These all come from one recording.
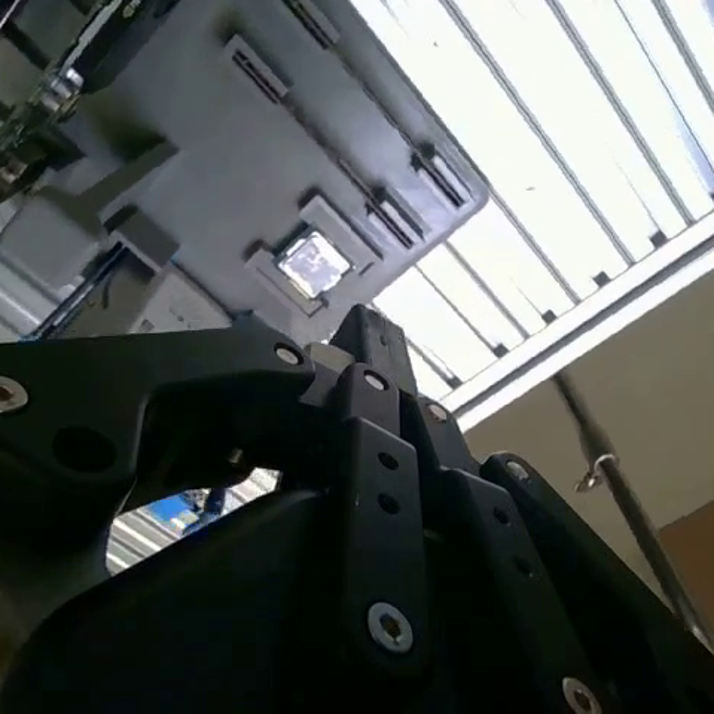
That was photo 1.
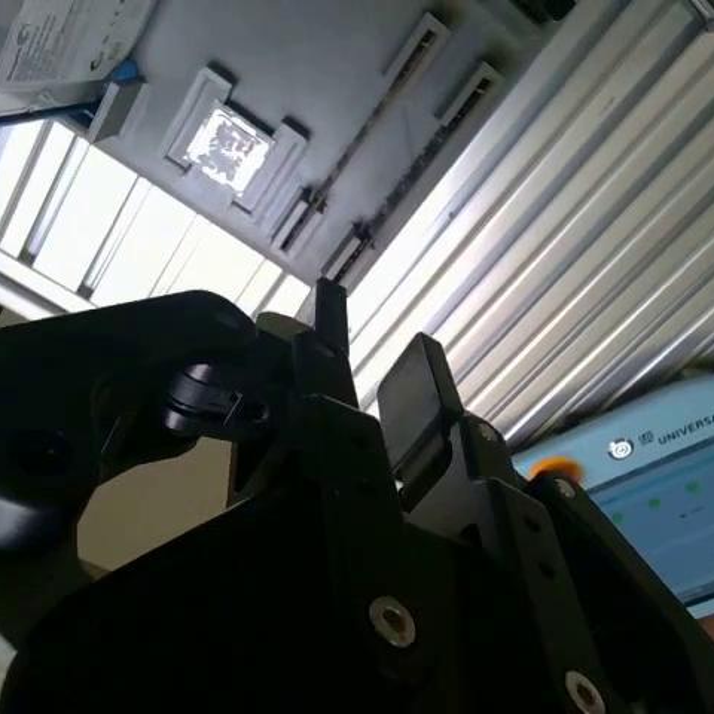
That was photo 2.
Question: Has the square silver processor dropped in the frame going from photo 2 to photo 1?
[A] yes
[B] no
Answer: A

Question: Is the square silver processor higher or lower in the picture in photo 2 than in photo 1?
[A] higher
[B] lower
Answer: A

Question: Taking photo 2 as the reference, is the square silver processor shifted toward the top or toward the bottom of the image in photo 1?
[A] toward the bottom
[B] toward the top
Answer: A

